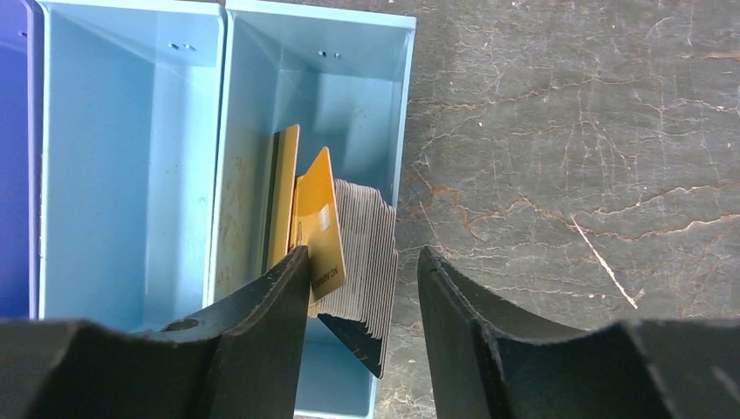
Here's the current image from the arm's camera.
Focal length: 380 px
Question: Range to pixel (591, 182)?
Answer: Roughly 220 mm from the viewpoint.

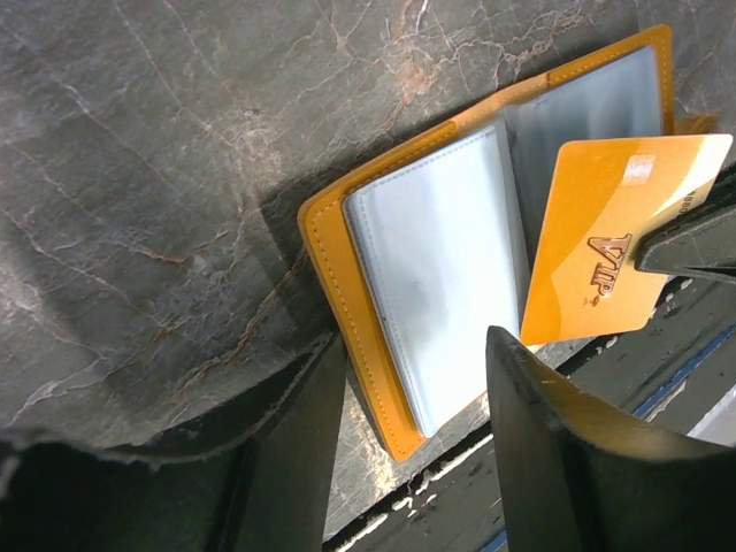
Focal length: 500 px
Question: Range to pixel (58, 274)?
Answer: Roughly 115 mm from the viewpoint.

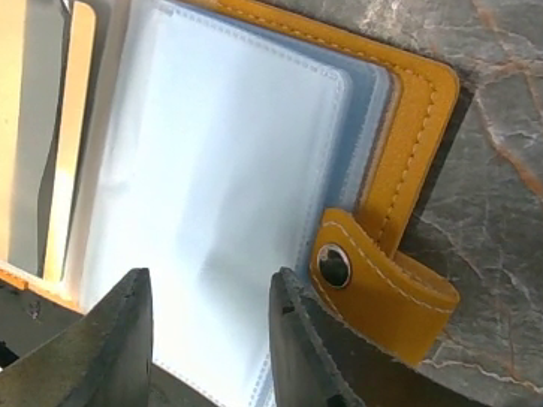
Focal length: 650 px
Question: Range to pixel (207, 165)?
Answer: Roughly 153 mm from the viewpoint.

